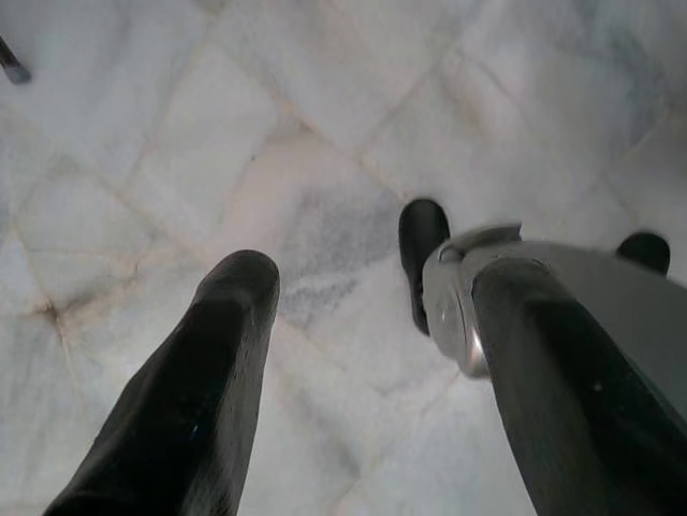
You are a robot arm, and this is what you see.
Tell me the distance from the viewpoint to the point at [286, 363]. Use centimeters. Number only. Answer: 62.8
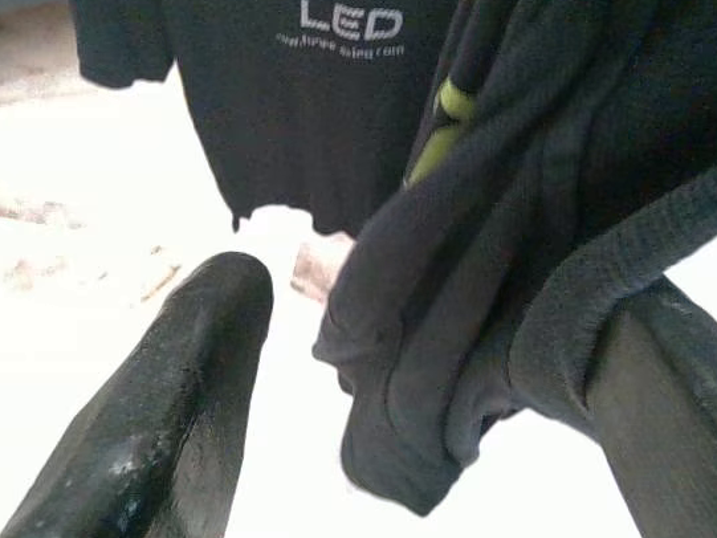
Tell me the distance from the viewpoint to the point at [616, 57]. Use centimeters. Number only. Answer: 9.0
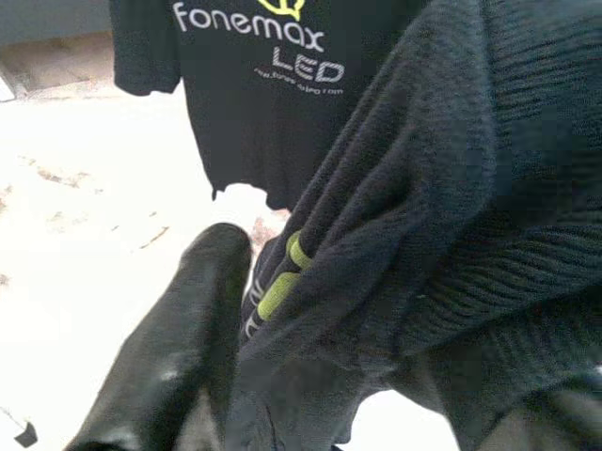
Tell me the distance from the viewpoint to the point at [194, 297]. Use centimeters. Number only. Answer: 6.7
